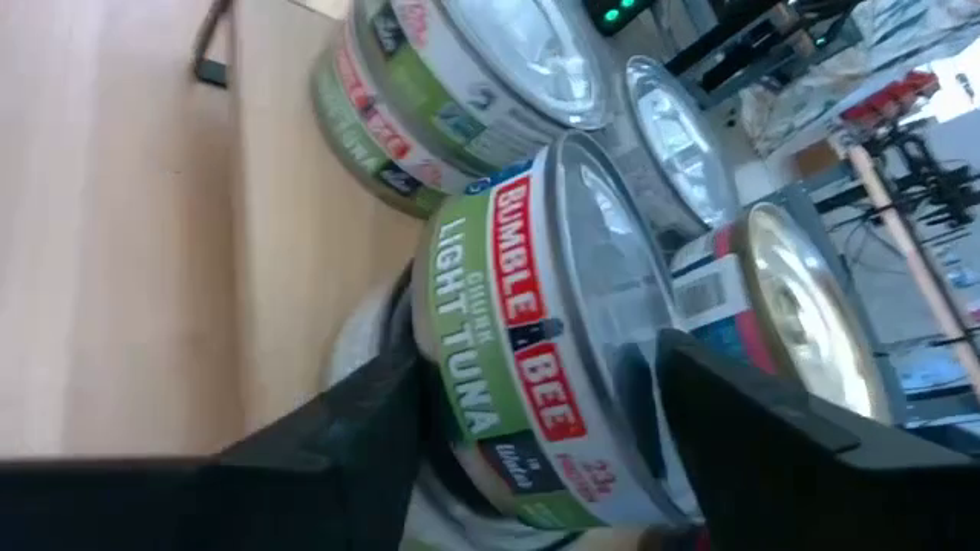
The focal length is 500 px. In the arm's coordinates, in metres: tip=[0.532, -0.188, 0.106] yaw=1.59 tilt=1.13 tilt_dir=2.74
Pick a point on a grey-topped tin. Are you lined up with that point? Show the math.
Grey-topped tin: at (521, 352)
Spot straight below the gripper: (536, 361)
Gap right in the image ≈ -0.019 m
Gap up in the image ≈ -0.010 m
Image right, in the arm's axes = (cos(yaw), sin(yaw)) = (cos(1.59), sin(1.59)) = (-0.019, 1.000)
Image up, in the arm's axes = (-sin(yaw), cos(yaw)) = (-1.000, -0.019)
Move = gap right × image right + gap up × image up = -0.019 × (-0.019, 1.000) + (-0.010) × (-1.000, -0.019) = (0.010, -0.019) m
New position = tip + move = (0.532, -0.188) + (0.010, -0.019) = (0.542, -0.207) m
Distance to move = √(0.010² + (-0.019)²) = 0.021 m
Lined up (within 0.02 m)? 0.021 ≥ 0.02, so no
